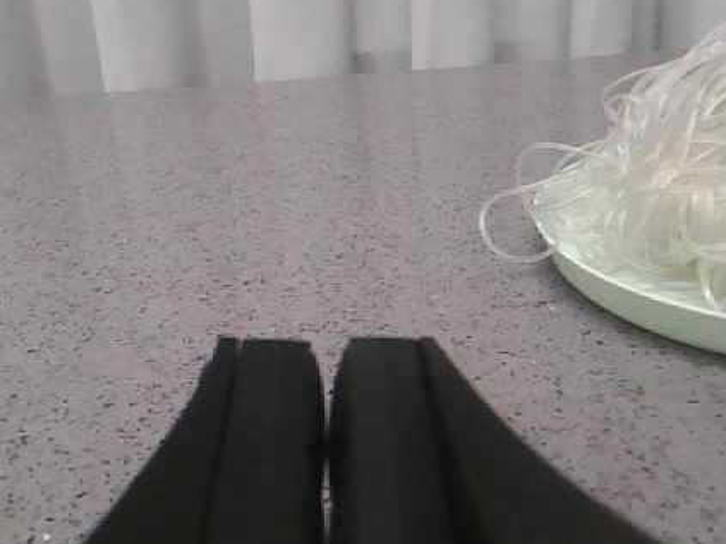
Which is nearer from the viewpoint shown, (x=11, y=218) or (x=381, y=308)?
(x=381, y=308)

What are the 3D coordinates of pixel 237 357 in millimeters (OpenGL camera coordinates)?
(-16, -11, -108)

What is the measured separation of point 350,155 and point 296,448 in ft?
1.39

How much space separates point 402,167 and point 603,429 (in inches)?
9.89

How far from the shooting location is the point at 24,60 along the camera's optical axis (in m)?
0.72

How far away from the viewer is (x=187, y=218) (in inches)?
16.93

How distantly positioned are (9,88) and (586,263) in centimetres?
58.5

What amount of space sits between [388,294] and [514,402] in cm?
8.5

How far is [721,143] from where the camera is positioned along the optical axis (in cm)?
30.4

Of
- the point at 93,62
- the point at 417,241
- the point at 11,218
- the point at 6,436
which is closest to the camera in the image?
the point at 6,436

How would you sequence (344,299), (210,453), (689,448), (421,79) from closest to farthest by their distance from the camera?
(210,453) → (689,448) → (344,299) → (421,79)

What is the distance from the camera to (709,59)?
0.32 m

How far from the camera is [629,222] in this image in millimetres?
313

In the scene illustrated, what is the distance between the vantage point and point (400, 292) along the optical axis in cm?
34.2

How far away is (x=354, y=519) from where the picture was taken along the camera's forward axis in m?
0.08

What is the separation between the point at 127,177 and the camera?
0.50 meters

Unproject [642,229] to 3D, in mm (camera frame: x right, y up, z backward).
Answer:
(101, 16, -309)

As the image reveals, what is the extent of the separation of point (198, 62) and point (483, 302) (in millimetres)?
485

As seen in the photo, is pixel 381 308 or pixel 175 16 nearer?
pixel 381 308

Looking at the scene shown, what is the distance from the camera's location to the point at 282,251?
385mm

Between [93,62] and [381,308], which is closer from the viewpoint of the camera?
[381,308]

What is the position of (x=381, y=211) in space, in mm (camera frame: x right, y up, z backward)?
(9, 30, -421)

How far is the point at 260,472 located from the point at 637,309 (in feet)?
0.77
